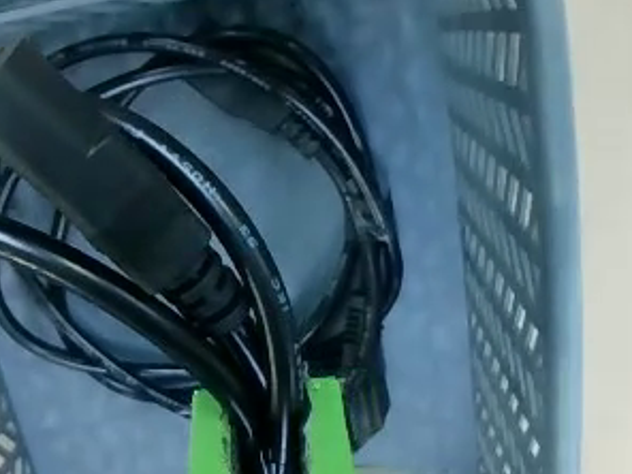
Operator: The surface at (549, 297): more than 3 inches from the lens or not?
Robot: yep
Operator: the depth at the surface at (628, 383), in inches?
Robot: 12.5 inches
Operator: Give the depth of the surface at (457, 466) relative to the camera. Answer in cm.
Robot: 32.9 centimeters
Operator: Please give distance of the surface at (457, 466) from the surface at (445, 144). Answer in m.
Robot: 0.144 meters
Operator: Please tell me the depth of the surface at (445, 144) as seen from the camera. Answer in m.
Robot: 0.285 meters
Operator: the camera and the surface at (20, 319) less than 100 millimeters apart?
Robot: nope
